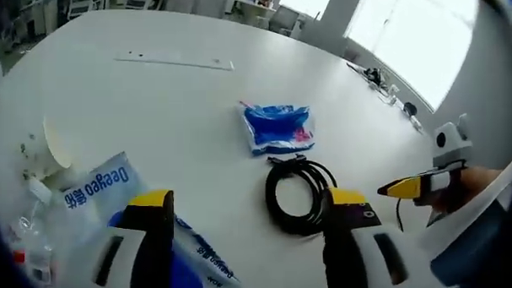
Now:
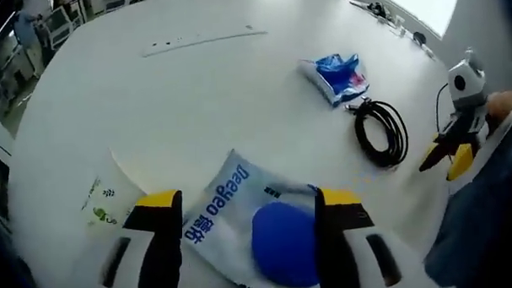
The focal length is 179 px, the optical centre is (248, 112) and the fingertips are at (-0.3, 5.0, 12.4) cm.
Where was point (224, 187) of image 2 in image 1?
[102, 177]
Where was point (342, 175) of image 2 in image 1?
[231, 226]
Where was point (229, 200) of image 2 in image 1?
[102, 190]
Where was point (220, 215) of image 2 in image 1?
[93, 198]
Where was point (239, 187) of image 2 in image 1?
[114, 184]
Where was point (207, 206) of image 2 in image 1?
[85, 184]
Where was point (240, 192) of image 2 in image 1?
[115, 190]
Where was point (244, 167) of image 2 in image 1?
[127, 171]
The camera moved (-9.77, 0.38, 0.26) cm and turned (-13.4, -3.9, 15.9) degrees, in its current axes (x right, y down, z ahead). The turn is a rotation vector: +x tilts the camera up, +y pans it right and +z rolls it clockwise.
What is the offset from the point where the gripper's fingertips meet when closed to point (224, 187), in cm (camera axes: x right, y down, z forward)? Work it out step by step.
In image 1: (102, 177)
Lens distortion: too large to triangulate
Depth ~ 14.9 cm
Right of the camera ~ -2.2 cm
Down from the camera ~ 6.7 cm
Offset = (right, down, depth) - fingertips = (-2.2, 6.7, 14.9) - (-0.3, 5.0, 12.4) = (-1.9, 1.7, 2.5) cm
Between the fingers? no
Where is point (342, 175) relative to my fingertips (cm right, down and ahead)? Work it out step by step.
In image 1: (231, 226)
Lens distortion: too large to triangulate
Depth ~ 18.4 cm
Right of the camera ~ 11.2 cm
Down from the camera ~ 7.5 cm
Offset = (right, down, depth) - fingertips = (11.2, 7.5, 18.4) - (-0.3, 5.0, 12.4) = (11.5, 2.5, 6.0) cm
Between the fingers? no
